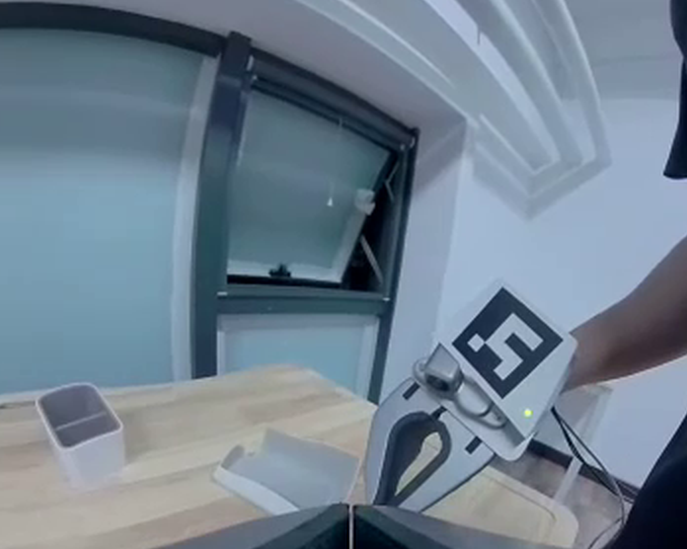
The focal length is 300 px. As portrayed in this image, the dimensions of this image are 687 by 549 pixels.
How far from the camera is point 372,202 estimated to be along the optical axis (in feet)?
5.195

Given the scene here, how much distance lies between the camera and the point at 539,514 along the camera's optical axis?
10.87 inches

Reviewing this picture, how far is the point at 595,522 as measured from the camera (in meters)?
0.837

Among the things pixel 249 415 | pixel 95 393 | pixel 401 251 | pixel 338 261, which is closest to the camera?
pixel 95 393

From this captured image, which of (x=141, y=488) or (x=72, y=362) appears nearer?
(x=141, y=488)

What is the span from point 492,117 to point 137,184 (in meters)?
1.654

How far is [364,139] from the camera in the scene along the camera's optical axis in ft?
4.798

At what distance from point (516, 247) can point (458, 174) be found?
34.73 inches

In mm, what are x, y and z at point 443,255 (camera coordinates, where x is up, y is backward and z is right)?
(93, -1296, 433)

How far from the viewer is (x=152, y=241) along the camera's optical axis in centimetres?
89.7

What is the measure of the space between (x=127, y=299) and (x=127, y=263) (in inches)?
4.46

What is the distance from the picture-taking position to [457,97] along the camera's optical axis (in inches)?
48.05

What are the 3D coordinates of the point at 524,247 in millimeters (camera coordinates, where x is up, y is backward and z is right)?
(235, -1916, 1230)

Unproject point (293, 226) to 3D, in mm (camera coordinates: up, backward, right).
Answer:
(232, -1432, -235)

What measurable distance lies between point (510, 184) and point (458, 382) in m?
1.904

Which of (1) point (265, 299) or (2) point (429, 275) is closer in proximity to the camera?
(1) point (265, 299)

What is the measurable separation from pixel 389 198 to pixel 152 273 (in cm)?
111.6

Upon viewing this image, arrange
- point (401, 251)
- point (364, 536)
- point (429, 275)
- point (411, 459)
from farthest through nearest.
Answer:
point (401, 251) > point (429, 275) > point (411, 459) > point (364, 536)

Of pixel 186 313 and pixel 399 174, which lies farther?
pixel 399 174

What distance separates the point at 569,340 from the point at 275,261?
54.74 inches

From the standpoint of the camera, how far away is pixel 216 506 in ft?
0.850

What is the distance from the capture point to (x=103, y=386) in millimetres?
787

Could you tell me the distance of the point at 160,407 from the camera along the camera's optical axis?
47.6 cm
